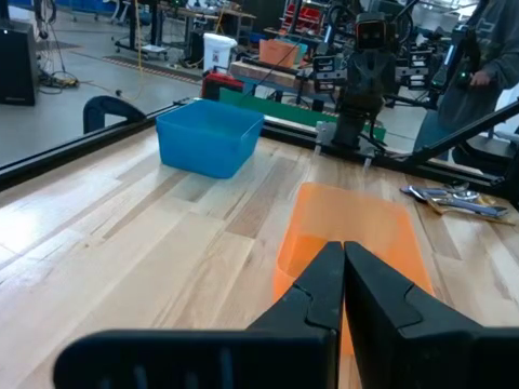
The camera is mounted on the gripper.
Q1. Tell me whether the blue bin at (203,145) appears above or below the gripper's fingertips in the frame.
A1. above

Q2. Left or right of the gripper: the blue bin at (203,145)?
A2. left

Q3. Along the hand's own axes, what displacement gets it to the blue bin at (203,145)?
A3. left by 0.166 m, down by 0.045 m, forward by 0.394 m

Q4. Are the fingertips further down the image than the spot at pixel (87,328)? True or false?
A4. false

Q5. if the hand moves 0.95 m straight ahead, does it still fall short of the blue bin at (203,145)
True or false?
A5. false

